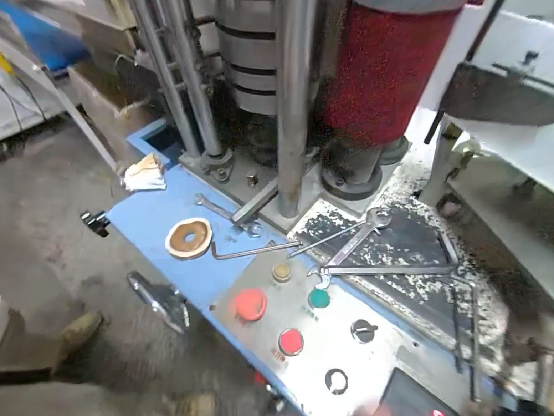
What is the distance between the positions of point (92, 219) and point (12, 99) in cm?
201.8

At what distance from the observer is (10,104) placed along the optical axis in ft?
5.410

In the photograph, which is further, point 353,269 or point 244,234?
point 244,234

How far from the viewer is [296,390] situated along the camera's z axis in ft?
0.920

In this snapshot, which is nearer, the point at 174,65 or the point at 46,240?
the point at 174,65

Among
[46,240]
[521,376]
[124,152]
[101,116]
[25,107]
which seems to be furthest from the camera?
[25,107]

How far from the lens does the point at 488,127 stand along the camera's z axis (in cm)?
28.9

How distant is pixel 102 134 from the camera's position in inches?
46.97

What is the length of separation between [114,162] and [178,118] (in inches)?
45.86

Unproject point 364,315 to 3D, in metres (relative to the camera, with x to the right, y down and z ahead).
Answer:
(0.119, 0.146, 0.332)

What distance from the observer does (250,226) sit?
409 mm

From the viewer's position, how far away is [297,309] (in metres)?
0.339

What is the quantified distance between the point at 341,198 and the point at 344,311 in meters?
0.182

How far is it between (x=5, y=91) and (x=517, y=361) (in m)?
2.638

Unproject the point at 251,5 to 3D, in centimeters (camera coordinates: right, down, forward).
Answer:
(-2.6, -21.0, 25.3)

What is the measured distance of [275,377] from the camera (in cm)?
29.0

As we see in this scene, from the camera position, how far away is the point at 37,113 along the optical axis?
1738mm

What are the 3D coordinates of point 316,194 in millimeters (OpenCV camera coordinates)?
(70, -24, 435)

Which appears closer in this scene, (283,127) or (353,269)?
(353,269)

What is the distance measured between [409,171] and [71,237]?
1.907m

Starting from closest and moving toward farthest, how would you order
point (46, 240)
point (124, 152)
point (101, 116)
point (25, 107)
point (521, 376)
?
1. point (521, 376)
2. point (101, 116)
3. point (124, 152)
4. point (46, 240)
5. point (25, 107)

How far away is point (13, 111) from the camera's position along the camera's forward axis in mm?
1647

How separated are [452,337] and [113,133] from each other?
1.433 meters
